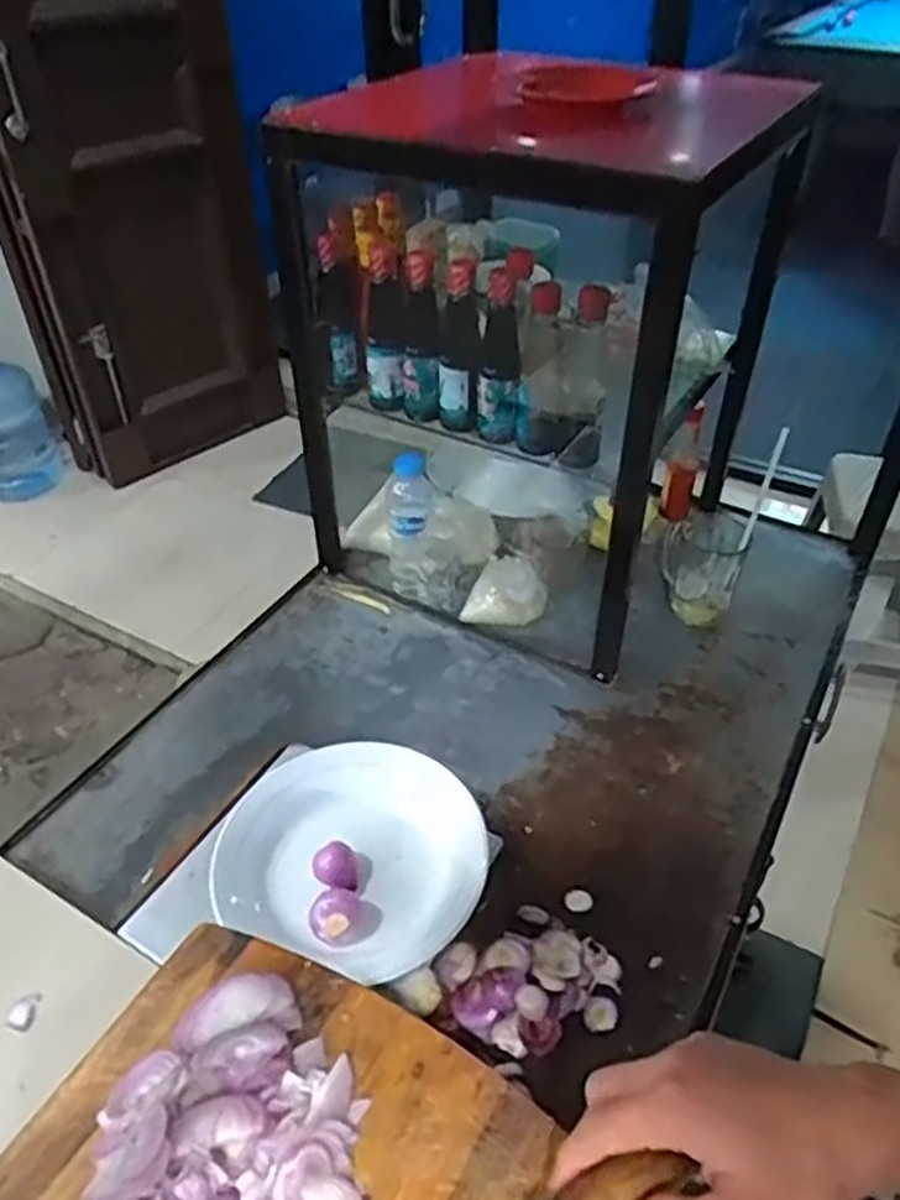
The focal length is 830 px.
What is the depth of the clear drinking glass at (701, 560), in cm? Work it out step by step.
Endpoints: (701, 510), (701, 628)
Real span ~ 13.6 cm
Apparent span = 628 - 510 = 118 px
Depth = focal length * real span / apparent span = 830 * 13.6 / 118 = 95.7 cm
